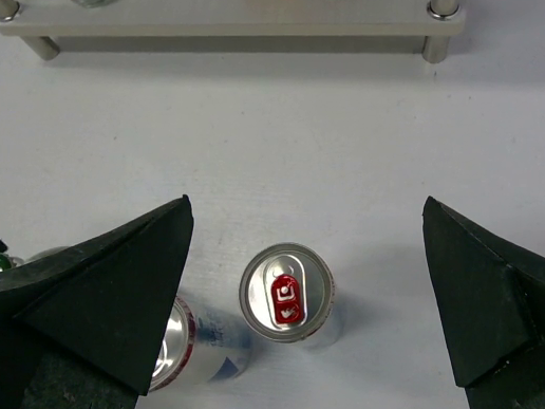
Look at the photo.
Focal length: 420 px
[INFO] breadth of the can at (x=286, y=289): 5.2 cm
